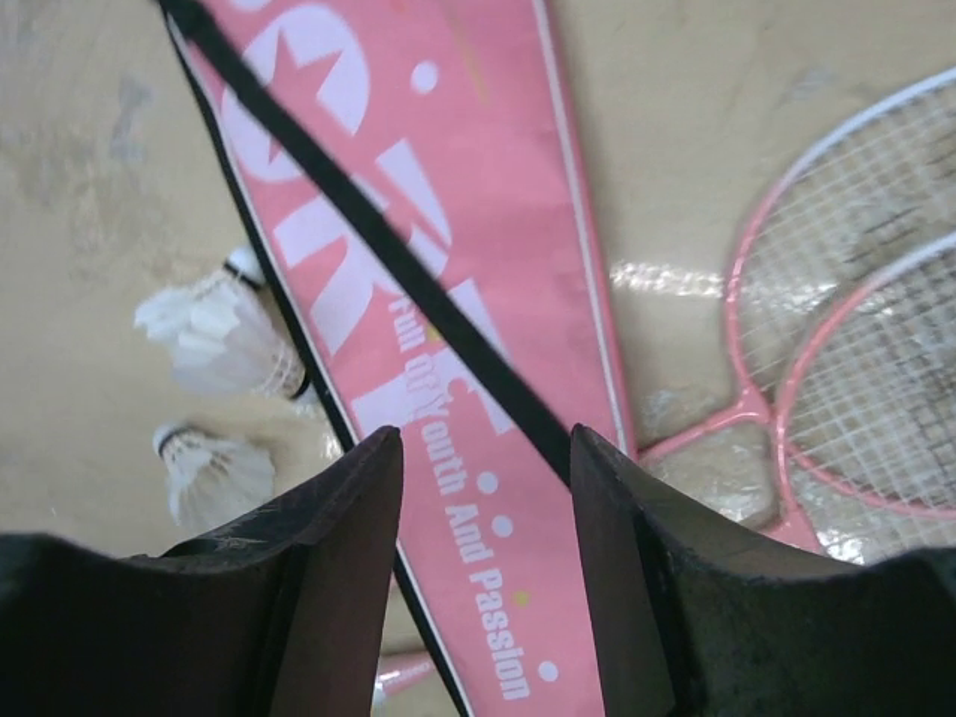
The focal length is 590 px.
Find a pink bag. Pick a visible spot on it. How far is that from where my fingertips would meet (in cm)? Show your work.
Where the fingertips would meet: pixel (484, 438), depth ≈ 14.9 cm
Pink bag: pixel (436, 100), depth ≈ 31.4 cm
Ahead = object depth - fingertip depth = 31.4 - 14.9 = 16.5 cm
Right of the fingertips ≈ -2.7 cm
Down from the fingertips ≈ -16.1 cm
Distance = √(ahead² + right² + down²) = √(16.5² + (-2.7)² + (-16.1)²) = 23.2 cm
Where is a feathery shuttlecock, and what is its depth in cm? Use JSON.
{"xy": [220, 336], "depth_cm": 34.8}
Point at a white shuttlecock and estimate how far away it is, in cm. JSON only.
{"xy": [220, 478], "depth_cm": 36.8}
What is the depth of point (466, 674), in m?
0.319
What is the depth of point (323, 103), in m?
0.333
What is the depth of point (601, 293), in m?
0.296
